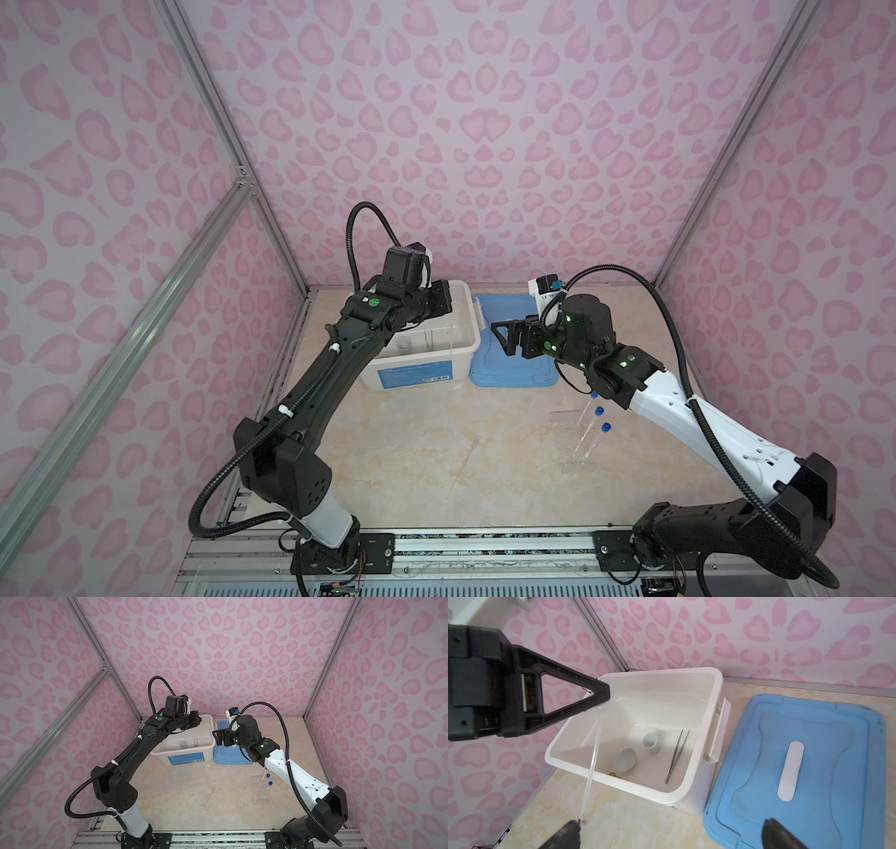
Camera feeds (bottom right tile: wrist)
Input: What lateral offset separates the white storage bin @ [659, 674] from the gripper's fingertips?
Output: 1.9 centimeters to the left
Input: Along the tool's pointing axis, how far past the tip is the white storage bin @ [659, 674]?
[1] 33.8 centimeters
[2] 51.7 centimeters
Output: [1] 33.8 centimeters
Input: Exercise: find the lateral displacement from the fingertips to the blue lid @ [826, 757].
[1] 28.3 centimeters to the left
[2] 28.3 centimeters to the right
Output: [2] 28.3 centimeters to the right
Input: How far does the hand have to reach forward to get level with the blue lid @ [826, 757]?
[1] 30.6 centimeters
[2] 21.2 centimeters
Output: [2] 21.2 centimeters
